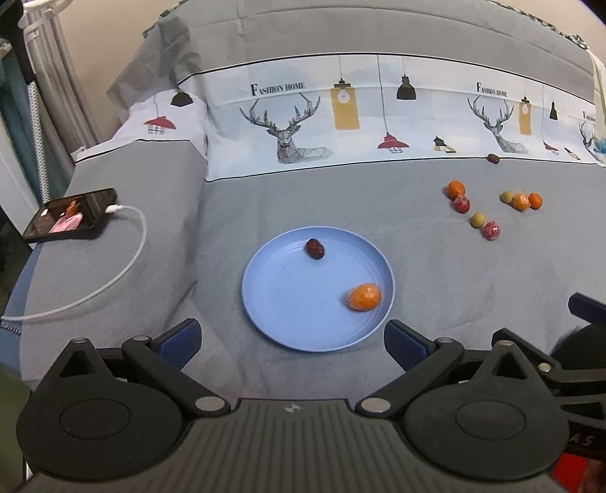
If a claw at its widest opening fit the blue plate at <288, 303> with no room to spare, could it pick up the wrapped orange fruit at <364, 297>? yes
To put a marker next to the wrapped orange fruit at <364, 297> on the side farthest from the phone, should it go on the right or left of the wrapped orange fruit at <364, 297> in the photo? right
Which is nearer the left edge of the frame, the phone or the dark red fruit at <315, 248>? the phone
Does the phone miss out on being the more distant of it and the dark red fruit at <315, 248> from the lens? yes
Would the dark red fruit at <315, 248> need a longer hook than the phone to pull it in to the camera? yes
Suppose the robot's fingers can barely span the blue plate at <288, 303>. Would they span the wrapped orange fruit at <364, 297>? yes
